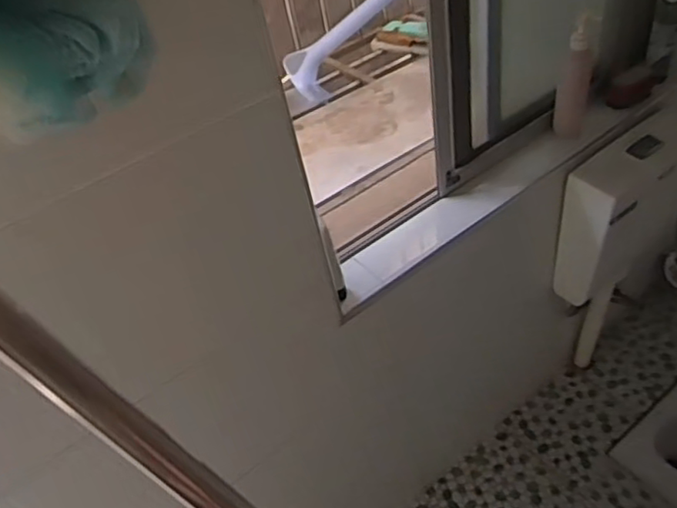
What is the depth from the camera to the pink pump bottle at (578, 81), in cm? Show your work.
Edge pixels: (587, 11), (564, 136)
Actual span across the view ≈ 25.2 cm
Span in the image = √((587 - 564)² + (136 - 11)²) = 127 px
Focal length ≈ 620 px
Depth = focal length × actual span / span in the image = 620 × 25.2 / 127 = 123.0 cm
